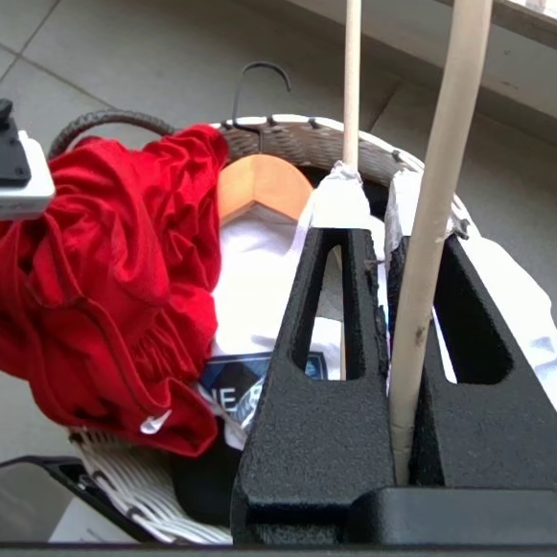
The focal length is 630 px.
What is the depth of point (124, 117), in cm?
50.2
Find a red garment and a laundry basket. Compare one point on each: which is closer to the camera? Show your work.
Red garment: at (83, 282), depth ≈ 39.8 cm
Laundry basket: at (301, 138), depth ≈ 53.1 cm
Comparison: 39.8 < 53.1
Answer: red garment
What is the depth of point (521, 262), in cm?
77.8
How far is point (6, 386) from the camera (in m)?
0.859
